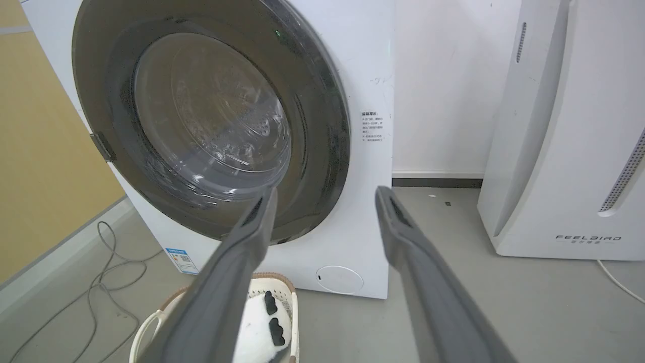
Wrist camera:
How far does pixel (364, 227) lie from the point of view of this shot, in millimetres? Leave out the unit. 477
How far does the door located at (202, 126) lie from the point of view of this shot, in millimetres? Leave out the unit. 488
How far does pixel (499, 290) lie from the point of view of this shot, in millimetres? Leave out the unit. 605
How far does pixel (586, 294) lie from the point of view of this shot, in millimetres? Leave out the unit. 556
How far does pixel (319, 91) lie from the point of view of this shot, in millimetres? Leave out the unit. 314
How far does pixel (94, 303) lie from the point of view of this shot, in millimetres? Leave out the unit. 726
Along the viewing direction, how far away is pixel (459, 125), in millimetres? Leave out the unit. 817
